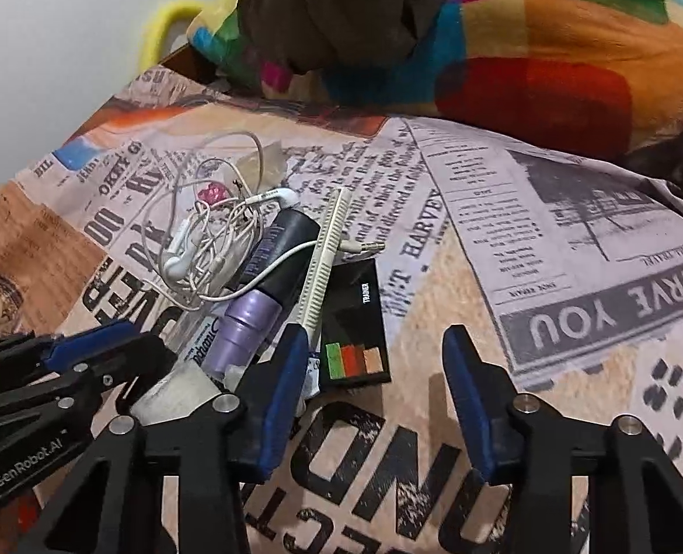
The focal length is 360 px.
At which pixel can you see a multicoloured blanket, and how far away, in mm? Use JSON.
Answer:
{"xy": [557, 65], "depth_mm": 211}

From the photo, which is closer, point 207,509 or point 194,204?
point 207,509

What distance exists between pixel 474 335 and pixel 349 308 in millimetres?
56

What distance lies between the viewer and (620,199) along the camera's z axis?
16.3cm

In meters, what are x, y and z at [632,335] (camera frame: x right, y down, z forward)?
(0.132, 0.031, 0.124)

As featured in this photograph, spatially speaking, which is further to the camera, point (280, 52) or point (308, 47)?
point (280, 52)

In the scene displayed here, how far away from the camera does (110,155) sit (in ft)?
0.988

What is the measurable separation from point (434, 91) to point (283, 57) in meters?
0.140

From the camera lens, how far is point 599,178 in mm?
178

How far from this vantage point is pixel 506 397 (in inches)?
3.15

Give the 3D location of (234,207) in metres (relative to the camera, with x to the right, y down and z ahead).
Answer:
(-0.069, -0.043, 0.220)

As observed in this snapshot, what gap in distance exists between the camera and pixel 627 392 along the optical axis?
0.113m

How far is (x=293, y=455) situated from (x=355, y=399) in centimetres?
3.6

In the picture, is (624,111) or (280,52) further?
(280,52)

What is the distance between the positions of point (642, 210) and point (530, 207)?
77 millimetres

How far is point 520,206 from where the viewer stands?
6.95 inches

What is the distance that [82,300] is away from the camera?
221mm

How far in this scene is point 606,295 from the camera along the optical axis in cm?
13.8
